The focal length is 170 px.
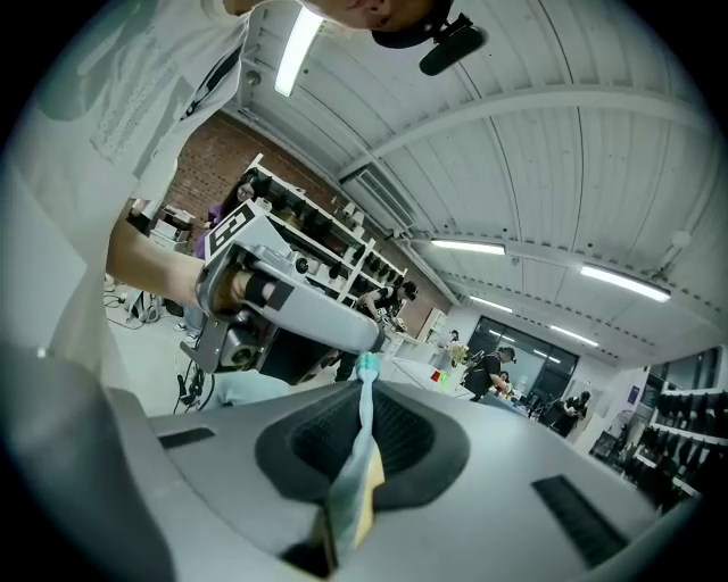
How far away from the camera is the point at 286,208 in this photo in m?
2.010

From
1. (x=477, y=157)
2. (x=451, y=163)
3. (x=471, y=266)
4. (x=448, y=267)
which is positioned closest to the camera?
(x=477, y=157)

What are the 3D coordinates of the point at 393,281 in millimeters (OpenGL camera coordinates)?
(507, 284, -3310)

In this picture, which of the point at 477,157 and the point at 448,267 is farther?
the point at 448,267

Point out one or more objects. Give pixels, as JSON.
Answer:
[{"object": "pouch", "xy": [362, 426]}]

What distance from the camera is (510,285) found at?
3.355 m

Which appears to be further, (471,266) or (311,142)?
(471,266)

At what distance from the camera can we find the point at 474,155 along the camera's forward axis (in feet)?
4.367

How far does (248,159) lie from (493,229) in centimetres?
397.2

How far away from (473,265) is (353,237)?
2.876 meters

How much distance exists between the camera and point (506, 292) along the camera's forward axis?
11.907ft

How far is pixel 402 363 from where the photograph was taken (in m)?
1.412

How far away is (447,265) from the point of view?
445.0 cm

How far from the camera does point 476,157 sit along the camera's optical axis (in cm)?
135.1

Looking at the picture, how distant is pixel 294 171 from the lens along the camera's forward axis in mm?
2396

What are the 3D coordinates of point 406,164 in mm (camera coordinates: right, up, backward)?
(542, 1803, -1983)

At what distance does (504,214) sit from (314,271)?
2.797 m

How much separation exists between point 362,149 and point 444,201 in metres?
1.416
